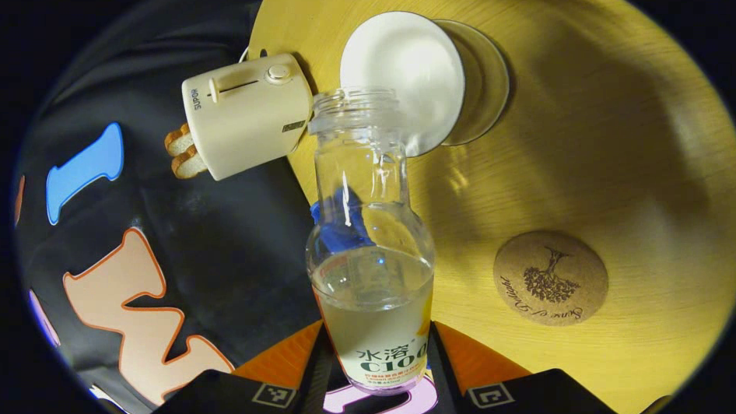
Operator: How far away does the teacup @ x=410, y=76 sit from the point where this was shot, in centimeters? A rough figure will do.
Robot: ~13 cm.
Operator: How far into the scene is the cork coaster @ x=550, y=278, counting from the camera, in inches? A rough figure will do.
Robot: ~5 in.
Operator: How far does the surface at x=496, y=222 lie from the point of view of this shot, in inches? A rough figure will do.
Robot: ~6 in.
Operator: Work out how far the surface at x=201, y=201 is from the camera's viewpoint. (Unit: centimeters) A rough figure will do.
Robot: ~41 cm.
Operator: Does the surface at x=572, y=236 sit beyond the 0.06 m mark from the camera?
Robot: Yes.
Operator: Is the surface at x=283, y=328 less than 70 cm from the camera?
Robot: Yes.
